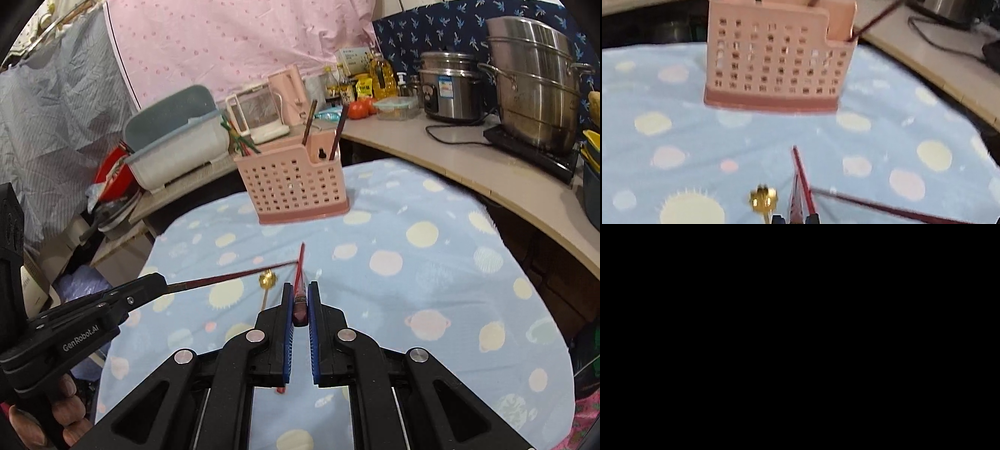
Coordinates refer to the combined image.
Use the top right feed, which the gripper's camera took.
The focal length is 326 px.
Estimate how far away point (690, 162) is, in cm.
33.4
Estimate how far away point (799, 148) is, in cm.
38.1
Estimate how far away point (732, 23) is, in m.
0.345
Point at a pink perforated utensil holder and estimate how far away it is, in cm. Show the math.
Pixel: (776, 61)
Edge pixels: (707, 45), (852, 54)
Size in pixels = √((852 − 707)² + (54 − 45)²) = 145 px
Real size ≈ 17.9 cm
Distance = focal length × real size / size in pixels = 326 × 17.9 / 145 = 40.2 cm
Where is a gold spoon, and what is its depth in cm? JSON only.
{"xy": [763, 201], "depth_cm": 30.5}
